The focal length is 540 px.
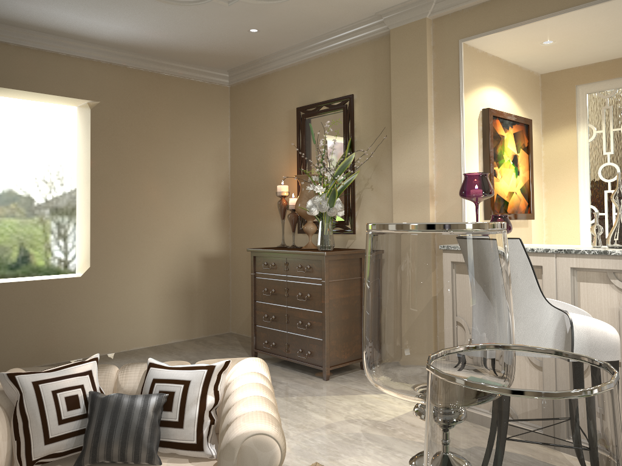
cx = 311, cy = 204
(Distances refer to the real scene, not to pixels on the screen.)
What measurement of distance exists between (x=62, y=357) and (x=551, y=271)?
3349mm

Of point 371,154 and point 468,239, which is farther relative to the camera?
point 371,154

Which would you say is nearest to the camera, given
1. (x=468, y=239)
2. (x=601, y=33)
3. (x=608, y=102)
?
(x=468, y=239)

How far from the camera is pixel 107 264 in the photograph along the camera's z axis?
163 inches

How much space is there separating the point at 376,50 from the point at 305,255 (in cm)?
149

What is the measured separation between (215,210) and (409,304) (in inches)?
163

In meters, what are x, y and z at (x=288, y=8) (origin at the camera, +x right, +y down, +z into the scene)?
(-0.15, -1.26, 3.46)

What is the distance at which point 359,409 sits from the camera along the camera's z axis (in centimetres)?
285

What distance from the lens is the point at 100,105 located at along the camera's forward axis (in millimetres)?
4149

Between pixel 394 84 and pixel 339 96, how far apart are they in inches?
21.7

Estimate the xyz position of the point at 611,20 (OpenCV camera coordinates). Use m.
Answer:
(1.62, -0.99, 2.89)

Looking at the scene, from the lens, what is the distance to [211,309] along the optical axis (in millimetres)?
4770

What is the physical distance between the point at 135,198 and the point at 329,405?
2351 millimetres

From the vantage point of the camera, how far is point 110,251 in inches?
164

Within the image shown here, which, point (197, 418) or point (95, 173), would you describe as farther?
point (95, 173)

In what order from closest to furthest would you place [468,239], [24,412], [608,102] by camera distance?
[468,239] < [24,412] < [608,102]

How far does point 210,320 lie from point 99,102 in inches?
80.8

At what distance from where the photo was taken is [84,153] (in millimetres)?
4172

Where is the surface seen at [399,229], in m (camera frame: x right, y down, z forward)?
(0.14, 0.04, 0.85)

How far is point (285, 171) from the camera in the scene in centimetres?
438

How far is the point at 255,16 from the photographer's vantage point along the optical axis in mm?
3595

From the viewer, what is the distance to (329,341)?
3393mm

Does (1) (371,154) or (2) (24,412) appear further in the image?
(1) (371,154)
